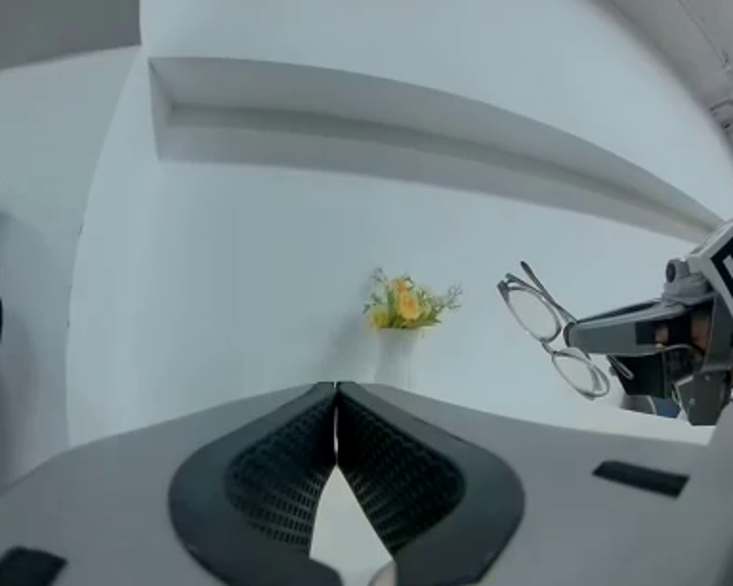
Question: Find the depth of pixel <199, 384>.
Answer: approx. 52.1 cm

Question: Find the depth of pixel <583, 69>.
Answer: approx. 67.5 cm

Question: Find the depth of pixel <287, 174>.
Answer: approx. 58.4 cm

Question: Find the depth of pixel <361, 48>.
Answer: approx. 46.5 cm

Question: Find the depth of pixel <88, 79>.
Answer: approx. 28.9 cm

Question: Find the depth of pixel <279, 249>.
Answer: approx. 57.7 cm

